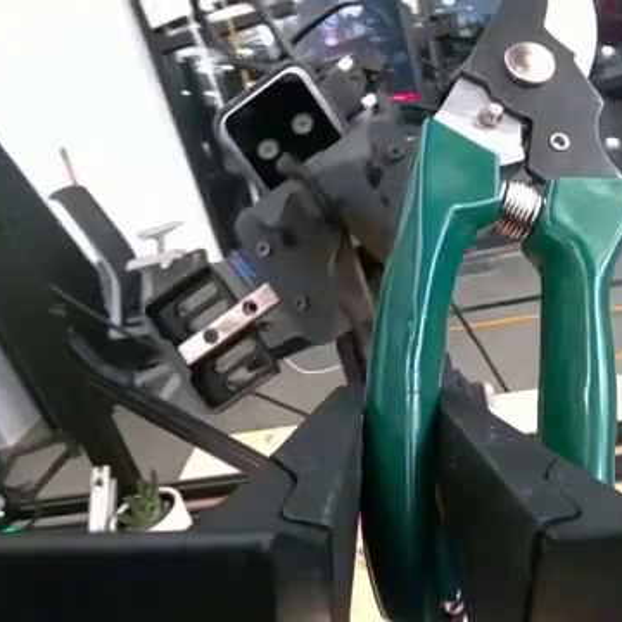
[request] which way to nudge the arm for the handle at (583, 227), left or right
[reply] right
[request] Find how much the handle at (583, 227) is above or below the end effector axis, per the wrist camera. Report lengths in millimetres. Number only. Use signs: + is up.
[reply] 31
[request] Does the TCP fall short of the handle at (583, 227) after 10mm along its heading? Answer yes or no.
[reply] Yes.
